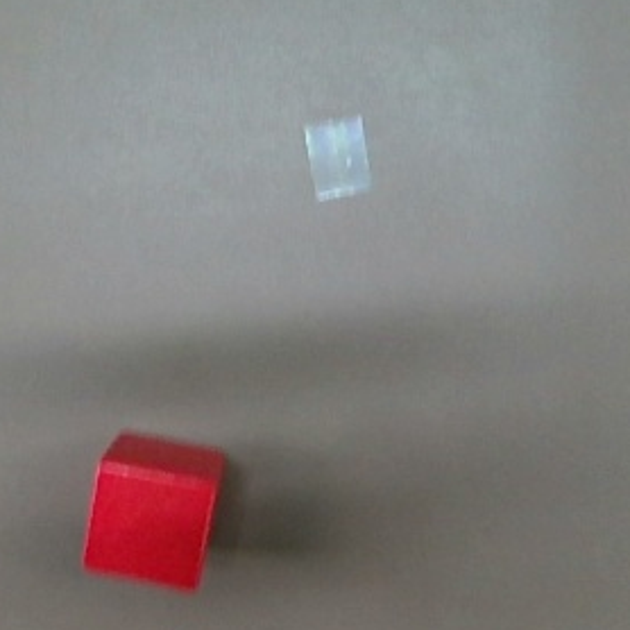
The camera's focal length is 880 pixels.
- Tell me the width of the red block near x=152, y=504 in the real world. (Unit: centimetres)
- About 4.8 centimetres.
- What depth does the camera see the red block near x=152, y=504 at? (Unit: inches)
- About 13.8 inches.
